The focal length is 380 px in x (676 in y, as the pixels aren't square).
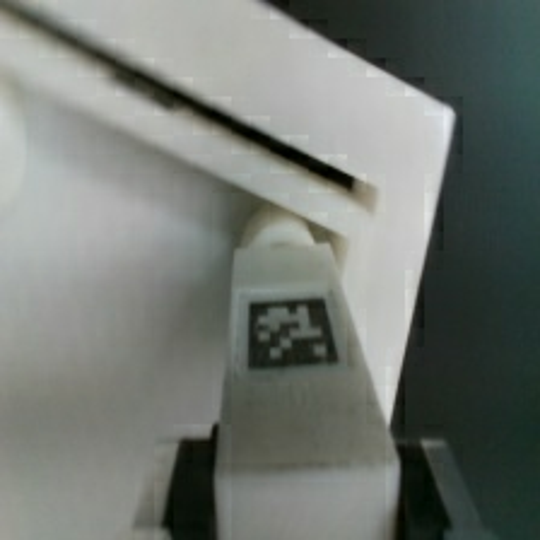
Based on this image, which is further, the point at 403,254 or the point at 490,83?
the point at 490,83

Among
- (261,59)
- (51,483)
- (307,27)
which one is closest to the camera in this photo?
(261,59)

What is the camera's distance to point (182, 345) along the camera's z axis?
158 mm

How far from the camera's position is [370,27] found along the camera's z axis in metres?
0.145

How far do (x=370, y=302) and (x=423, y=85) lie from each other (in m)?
0.056

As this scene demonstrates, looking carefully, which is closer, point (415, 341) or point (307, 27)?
point (307, 27)

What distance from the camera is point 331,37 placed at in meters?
0.145

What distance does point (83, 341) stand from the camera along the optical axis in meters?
0.156

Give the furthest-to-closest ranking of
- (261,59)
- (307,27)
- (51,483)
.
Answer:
1. (51,483)
2. (307,27)
3. (261,59)

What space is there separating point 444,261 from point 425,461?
0.096 meters

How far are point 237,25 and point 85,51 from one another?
48 mm

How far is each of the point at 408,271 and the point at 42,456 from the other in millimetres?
155

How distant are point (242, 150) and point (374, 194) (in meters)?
0.044

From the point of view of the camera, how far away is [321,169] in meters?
0.133

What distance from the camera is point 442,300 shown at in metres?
0.163

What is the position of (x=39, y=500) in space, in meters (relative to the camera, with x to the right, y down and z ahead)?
(-0.102, 0.057, 0.165)

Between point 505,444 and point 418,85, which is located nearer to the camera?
point 418,85

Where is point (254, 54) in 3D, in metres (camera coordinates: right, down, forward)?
(-0.006, -0.036, 0.117)

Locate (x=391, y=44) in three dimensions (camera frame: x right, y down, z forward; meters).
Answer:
(0.045, -0.048, 0.146)

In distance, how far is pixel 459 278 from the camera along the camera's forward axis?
0.162m

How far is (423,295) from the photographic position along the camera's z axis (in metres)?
0.163

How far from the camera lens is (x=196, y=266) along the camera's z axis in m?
0.154

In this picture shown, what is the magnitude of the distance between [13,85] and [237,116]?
8.5 centimetres
